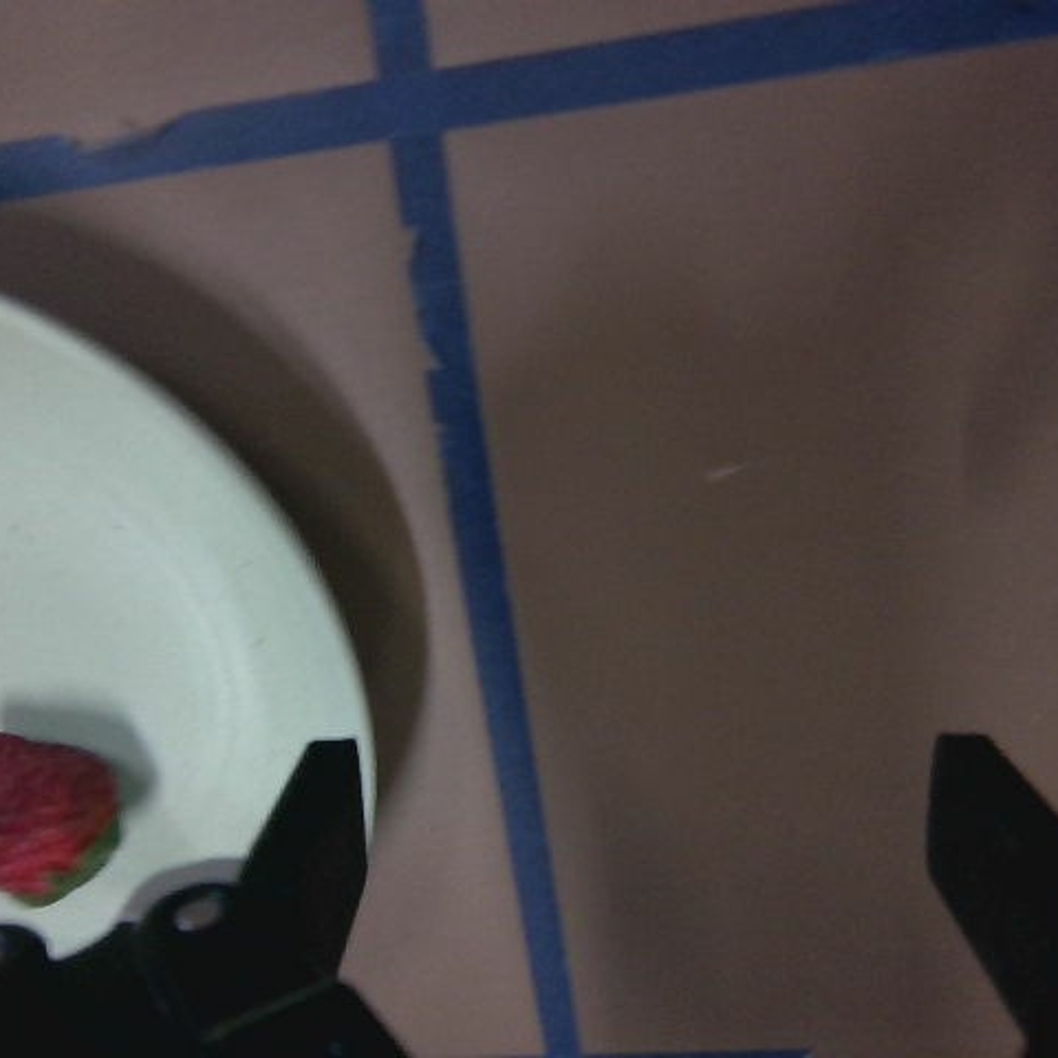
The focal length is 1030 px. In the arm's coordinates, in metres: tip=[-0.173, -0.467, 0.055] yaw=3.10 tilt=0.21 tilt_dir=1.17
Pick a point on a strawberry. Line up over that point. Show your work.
Strawberry: at (40, 832)
Where the gripper would land: (653, 603)
Error right in the image ≈ -0.127 m
Error up in the image ≈ -0.043 m
Image right, in the arm's axes = (cos(yaw), sin(yaw)) = (cos(3.10), sin(3.10)) = (-0.999, 0.042)
Image up, in the arm's axes = (-sin(yaw), cos(yaw)) = (-0.042, -0.999)
Move = error right · image right + error up · image up = -0.127 · (-0.999, 0.042) + (-0.043) · (-0.042, -0.999) = (0.129, 0.038) m
Goal = tip + move = (-0.173, -0.467) + (0.129, 0.038) = (-0.044, -0.429) m
Length of the move = √(0.129² + 0.038²) = 0.134 m
Lined up to begin with (within 0.02 m)? 0.134 ≥ 0.02, so no
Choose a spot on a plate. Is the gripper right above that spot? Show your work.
Plate: at (76, 574)
Where the gripper would land: (653, 603)
Error right in the image ≈ -0.118 m
Error up in the image ≈ 0.008 m
Image right, in the arm's axes = (cos(yaw), sin(yaw)) = (cos(3.10), sin(3.10)) = (-0.999, 0.042)
Image up, in the arm's axes = (-sin(yaw), cos(yaw)) = (-0.042, -0.999)
Move = error right · image right + error up · image up = -0.118 · (-0.999, 0.042) + 0.008 · (-0.042, -0.999) = (0.118, -0.013) m
Goal = tip + move = (-0.173, -0.467) + (0.118, -0.013) = (-0.055, -0.480) m
Length of the move = √(0.118² + (-0.013)²) = 0.119 m
Lined up (within 0.02 m)? 0.119 ≥ 0.02, so no
